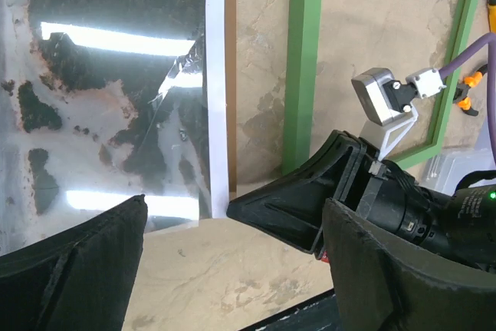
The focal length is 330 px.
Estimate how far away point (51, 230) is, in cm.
23.1
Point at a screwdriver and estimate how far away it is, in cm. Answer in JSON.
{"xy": [494, 2], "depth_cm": 50.4}
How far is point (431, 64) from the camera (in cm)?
47.4
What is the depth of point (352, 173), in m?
0.254
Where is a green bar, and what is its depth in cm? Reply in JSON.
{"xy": [307, 60], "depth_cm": 30.2}
